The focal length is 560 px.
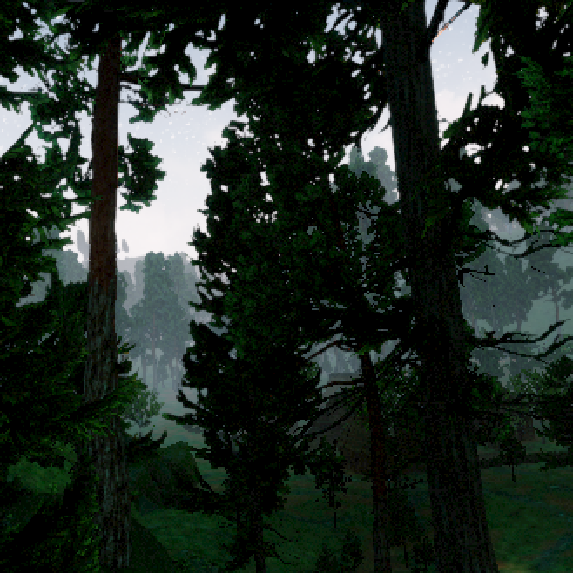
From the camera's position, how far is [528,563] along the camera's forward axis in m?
44.2

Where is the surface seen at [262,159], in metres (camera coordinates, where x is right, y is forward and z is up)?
(-1.15, 25.50, 5.77)

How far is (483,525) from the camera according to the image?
1491cm

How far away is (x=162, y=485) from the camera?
55396mm

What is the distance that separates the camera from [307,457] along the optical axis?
25.6m

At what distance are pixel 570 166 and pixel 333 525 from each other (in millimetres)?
47124

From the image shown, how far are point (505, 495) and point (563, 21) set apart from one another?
57.2 m

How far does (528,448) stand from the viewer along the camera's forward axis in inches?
2952

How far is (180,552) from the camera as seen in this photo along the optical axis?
34.6m

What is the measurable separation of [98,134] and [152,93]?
5.99 metres

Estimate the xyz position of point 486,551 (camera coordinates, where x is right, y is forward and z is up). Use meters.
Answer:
(5.28, 14.71, -7.02)

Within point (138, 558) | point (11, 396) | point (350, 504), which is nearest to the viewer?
point (11, 396)

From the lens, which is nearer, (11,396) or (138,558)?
(11,396)

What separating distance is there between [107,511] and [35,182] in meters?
20.3

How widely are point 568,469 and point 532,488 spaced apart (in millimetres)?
8523

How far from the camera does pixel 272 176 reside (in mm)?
21900

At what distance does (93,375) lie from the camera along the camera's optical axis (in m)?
22.9

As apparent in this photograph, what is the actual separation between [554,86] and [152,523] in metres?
46.7

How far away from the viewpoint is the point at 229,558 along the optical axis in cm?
3888

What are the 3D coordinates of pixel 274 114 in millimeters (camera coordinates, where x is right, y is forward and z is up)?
(-545, 23290, 7140)

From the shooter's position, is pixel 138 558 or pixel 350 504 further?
pixel 350 504

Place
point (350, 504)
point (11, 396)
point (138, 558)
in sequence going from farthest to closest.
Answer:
point (350, 504) → point (138, 558) → point (11, 396)
